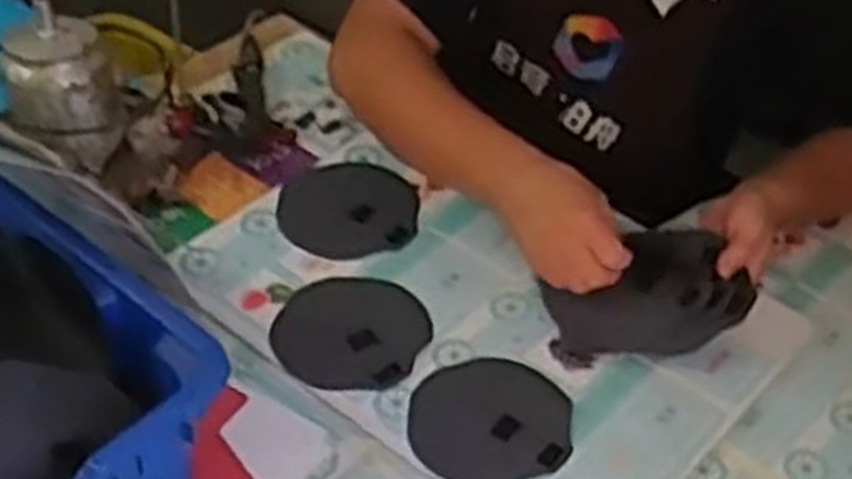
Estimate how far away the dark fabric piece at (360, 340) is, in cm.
110.5
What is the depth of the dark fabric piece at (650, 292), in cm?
109.7
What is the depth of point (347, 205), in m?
1.210
